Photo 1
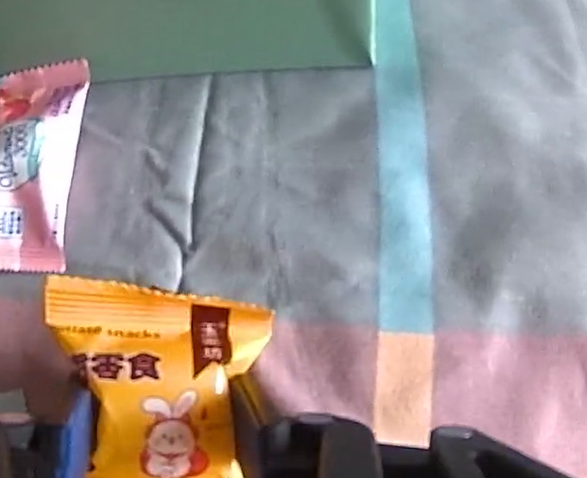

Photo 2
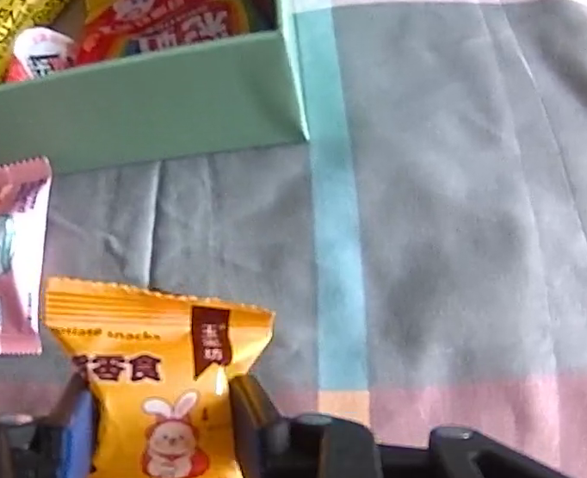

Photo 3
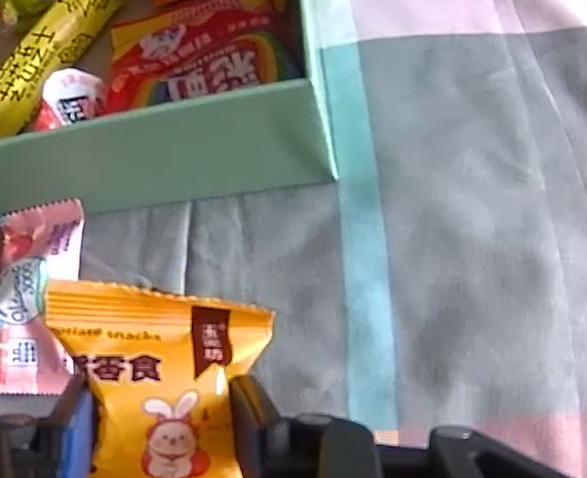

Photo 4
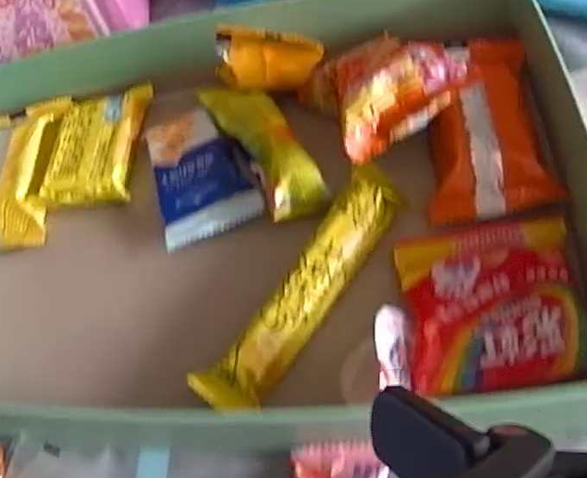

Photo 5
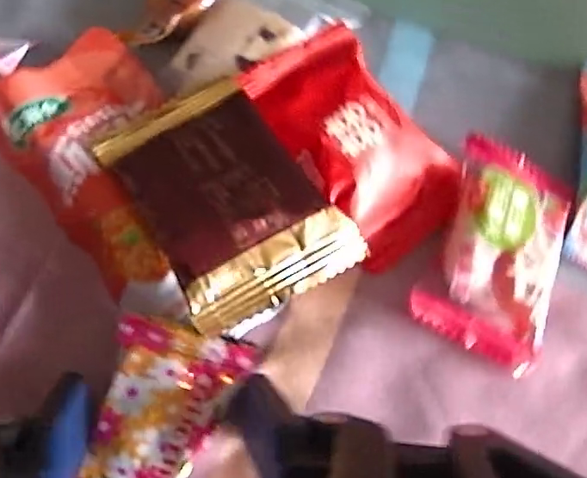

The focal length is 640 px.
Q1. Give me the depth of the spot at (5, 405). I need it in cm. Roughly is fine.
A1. 16 centimetres

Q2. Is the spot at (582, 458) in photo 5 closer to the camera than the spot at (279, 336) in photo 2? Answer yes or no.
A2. Yes

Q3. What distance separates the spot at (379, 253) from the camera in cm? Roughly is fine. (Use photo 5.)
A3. 18 centimetres

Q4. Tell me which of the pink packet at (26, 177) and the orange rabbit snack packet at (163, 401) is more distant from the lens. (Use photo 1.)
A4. The pink packet

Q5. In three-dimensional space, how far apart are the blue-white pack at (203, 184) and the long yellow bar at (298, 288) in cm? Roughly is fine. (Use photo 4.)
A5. 9 centimetres

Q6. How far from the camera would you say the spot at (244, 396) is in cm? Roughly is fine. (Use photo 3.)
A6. 12 centimetres

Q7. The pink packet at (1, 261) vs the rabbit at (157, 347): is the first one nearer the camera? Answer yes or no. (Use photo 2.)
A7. No

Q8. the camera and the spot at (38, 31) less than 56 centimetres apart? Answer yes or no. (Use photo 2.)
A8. Yes

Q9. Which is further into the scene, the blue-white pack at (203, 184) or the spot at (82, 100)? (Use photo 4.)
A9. The spot at (82, 100)

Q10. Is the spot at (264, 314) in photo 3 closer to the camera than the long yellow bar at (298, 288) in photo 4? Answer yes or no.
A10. Yes

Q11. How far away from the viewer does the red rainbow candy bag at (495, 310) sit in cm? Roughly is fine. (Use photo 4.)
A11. 26 centimetres

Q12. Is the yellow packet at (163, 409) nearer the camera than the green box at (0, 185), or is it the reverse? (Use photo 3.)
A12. The yellow packet

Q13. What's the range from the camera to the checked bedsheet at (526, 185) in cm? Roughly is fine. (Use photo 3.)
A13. 22 centimetres

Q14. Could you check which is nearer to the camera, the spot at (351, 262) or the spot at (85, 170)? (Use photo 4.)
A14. The spot at (351, 262)

